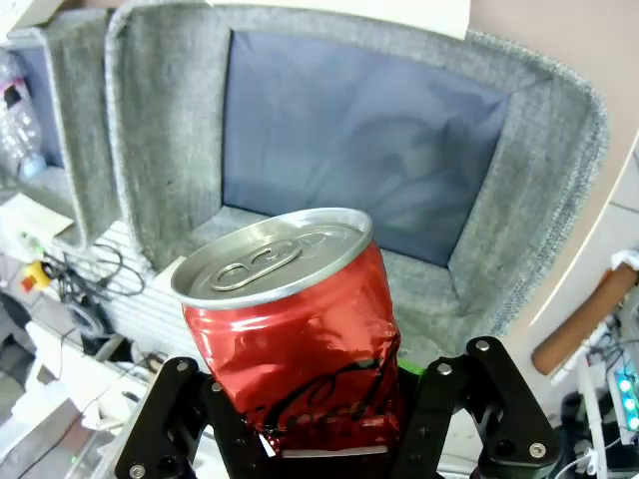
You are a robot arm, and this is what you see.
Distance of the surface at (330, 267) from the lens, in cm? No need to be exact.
9 cm
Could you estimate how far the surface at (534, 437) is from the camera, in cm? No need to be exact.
7 cm
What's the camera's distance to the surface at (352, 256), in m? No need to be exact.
0.10 m
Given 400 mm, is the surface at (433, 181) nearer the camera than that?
Yes
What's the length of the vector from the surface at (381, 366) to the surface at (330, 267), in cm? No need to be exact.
3 cm
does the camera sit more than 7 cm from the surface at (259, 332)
Yes
